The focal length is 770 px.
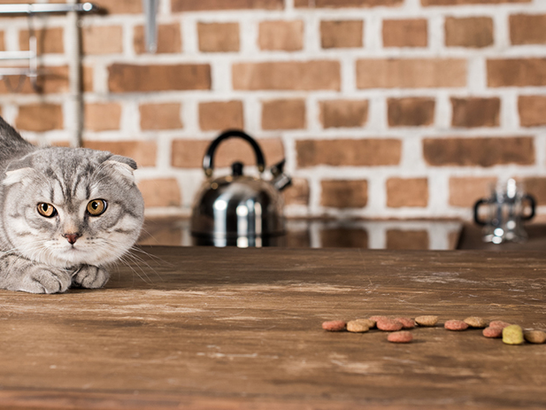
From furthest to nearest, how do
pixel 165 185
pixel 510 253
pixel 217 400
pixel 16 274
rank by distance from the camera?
pixel 165 185, pixel 510 253, pixel 16 274, pixel 217 400

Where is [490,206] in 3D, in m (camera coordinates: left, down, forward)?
(-0.52, 0.00, 1.88)

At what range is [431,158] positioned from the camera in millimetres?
2047

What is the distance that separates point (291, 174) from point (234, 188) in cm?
33

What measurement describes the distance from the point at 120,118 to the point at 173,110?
0.15m

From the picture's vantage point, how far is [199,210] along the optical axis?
181cm

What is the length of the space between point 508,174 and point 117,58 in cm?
108

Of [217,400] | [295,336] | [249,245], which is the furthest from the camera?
[249,245]

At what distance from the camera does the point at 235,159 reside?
209cm

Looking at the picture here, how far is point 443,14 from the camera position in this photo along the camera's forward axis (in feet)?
6.51

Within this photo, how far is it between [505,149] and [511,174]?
0.07 meters

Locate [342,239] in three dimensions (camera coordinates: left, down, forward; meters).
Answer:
(-0.16, 0.08, 1.84)

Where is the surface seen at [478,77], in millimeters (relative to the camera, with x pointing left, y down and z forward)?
(-519, -324, 2003)

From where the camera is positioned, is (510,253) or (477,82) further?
(477,82)

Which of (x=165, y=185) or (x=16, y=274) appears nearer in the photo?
(x=16, y=274)

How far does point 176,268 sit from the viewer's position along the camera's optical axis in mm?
1257

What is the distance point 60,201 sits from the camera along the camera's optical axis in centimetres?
108

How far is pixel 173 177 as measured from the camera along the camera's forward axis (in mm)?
2097

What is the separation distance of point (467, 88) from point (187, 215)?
806 mm

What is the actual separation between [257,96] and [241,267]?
88 cm

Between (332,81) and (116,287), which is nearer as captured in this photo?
(116,287)

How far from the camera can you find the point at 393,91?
202cm

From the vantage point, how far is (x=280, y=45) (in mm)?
2019
